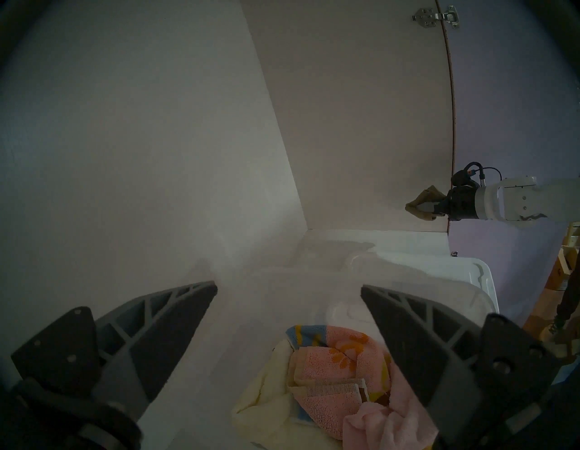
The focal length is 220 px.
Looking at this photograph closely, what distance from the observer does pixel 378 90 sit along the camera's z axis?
556 mm

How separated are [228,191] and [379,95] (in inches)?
18.93

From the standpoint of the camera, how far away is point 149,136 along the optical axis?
368 mm

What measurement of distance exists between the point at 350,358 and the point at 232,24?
0.863 m

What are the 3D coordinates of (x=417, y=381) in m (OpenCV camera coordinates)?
(0.046, 0.056, 0.068)

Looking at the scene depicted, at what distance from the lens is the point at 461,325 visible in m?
0.063

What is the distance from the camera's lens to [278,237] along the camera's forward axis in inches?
29.67

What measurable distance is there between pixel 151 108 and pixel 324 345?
1.886ft

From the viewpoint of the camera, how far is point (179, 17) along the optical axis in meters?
0.383

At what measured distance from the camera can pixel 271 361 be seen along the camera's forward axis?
430 millimetres

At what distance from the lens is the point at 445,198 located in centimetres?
51.0

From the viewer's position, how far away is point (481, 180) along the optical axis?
43.5 centimetres

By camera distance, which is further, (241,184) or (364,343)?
(241,184)

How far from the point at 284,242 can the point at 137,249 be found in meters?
0.496

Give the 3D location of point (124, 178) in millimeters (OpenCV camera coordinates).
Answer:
(-273, -75, 333)

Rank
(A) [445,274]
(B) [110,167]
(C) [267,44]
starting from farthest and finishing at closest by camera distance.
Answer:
1. (C) [267,44]
2. (A) [445,274]
3. (B) [110,167]

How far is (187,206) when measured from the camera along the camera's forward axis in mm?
446

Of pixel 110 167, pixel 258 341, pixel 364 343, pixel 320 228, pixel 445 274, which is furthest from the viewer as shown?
pixel 320 228

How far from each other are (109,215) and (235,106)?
40.9cm

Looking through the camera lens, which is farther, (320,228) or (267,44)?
(320,228)

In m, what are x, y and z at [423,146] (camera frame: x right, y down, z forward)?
(0.383, -0.220, 0.587)

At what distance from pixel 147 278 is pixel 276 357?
0.297m

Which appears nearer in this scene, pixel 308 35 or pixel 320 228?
pixel 308 35
